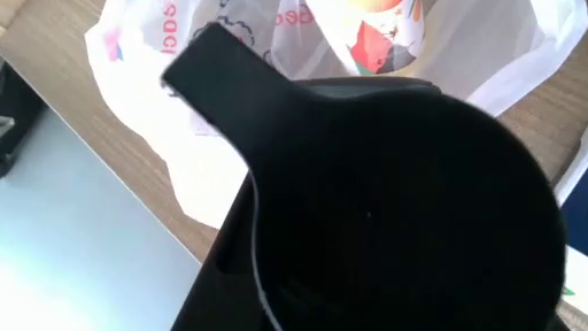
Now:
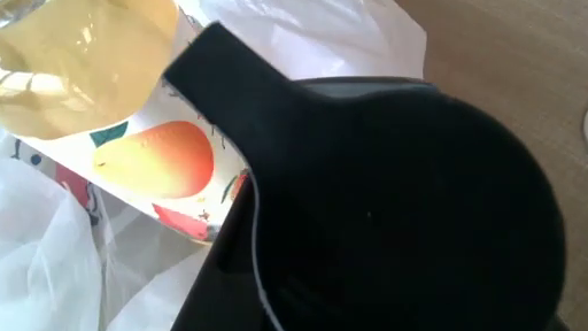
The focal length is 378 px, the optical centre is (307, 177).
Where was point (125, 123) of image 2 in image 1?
out of view
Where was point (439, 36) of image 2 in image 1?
out of view
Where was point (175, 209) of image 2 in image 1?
[376, 29]
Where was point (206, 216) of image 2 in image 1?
[394, 37]
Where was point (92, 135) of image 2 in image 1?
out of view
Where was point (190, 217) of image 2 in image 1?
[383, 39]
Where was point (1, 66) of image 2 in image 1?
out of view
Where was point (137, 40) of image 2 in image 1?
out of view
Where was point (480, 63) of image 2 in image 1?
out of view
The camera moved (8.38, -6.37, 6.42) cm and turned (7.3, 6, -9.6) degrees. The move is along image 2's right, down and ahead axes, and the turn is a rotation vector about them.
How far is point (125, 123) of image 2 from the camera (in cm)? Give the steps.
Same point in image 1: out of view, so can't triangulate
Estimated depth ≈ 11.4 cm
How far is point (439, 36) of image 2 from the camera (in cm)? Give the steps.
Same point in image 1: out of view, so can't triangulate
Estimated depth ≈ 26.8 cm
